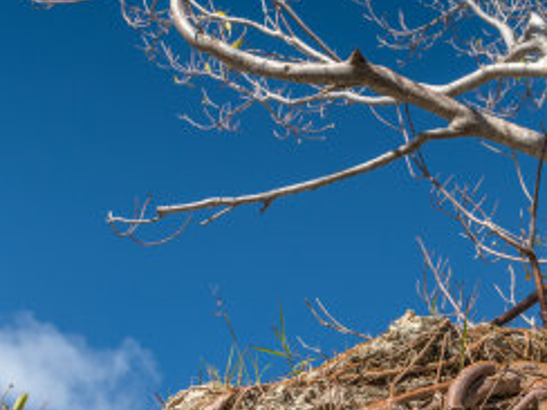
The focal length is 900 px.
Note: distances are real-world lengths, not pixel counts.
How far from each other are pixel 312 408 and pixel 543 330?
3.28 ft

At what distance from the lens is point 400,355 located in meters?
3.14

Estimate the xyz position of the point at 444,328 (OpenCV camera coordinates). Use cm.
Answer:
(61, 44, 320)

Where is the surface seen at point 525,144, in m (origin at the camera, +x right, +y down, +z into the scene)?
(1.56, -0.37, 5.50)

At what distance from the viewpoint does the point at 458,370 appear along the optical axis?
10.1 feet

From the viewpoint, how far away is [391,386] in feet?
9.80

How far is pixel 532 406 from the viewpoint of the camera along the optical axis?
9.69 ft

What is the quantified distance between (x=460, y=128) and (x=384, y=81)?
2.73 ft

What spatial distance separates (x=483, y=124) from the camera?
5349 mm

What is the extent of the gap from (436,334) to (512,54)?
5.17 meters

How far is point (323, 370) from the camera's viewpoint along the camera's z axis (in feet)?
10.4

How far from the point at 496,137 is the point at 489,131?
0.33ft

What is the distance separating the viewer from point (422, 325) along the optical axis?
3203mm

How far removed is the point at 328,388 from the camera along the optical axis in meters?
3.02

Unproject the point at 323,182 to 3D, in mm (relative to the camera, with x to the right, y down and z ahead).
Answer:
(343, -150, 6072)

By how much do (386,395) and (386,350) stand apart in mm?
191

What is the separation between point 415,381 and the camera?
3063 millimetres

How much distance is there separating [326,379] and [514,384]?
0.63 meters
